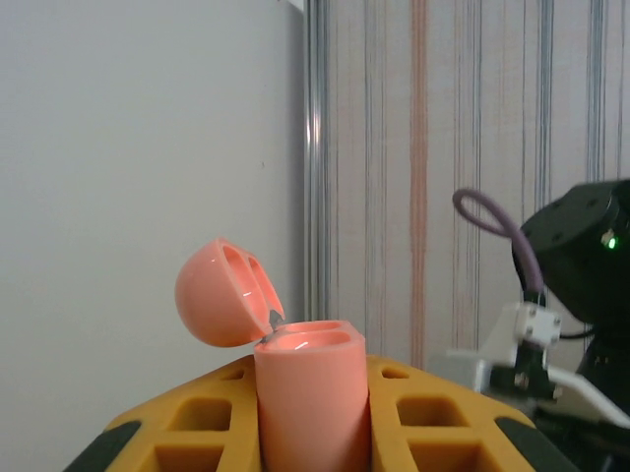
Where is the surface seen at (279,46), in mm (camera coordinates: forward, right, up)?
(912, -77, 449)

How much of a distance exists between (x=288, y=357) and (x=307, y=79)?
3.111 feet

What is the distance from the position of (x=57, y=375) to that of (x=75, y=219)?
222 mm

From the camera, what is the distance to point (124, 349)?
622 mm

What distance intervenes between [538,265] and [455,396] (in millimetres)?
185

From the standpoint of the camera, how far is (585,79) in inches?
24.96

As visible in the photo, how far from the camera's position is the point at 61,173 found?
0.537 metres

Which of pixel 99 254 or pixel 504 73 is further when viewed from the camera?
pixel 504 73

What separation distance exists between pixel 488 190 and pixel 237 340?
2.423ft

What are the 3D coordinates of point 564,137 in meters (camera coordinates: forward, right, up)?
(0.654, 0.433, 0.169)

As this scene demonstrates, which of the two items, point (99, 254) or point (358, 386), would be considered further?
point (99, 254)

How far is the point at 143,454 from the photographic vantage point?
57 millimetres

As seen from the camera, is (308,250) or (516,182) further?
(308,250)

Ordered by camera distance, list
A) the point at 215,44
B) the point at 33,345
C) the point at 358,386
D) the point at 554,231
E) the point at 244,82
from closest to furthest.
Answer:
the point at 358,386
the point at 554,231
the point at 33,345
the point at 215,44
the point at 244,82

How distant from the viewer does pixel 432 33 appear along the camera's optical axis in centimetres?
77.4

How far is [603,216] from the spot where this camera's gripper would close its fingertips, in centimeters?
19.2

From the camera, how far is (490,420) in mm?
64

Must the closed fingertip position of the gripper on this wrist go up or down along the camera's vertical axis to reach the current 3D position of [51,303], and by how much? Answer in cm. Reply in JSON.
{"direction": "down", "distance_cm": 6.0}

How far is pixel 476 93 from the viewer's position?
73.0cm

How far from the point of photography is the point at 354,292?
2.957ft

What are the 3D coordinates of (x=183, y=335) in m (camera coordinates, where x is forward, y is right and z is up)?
(0.715, -0.238, -0.186)

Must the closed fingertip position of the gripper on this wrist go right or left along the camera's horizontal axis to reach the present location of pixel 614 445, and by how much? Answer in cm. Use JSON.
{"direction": "right", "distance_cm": 14.4}

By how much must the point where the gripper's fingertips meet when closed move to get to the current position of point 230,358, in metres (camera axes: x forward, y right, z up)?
(0.724, -0.173, -0.226)

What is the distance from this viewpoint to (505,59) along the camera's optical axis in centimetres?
70.1

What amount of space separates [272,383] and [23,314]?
1.907 ft

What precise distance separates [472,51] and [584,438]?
0.725 metres

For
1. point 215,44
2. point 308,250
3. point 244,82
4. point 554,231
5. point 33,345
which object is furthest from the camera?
point 308,250
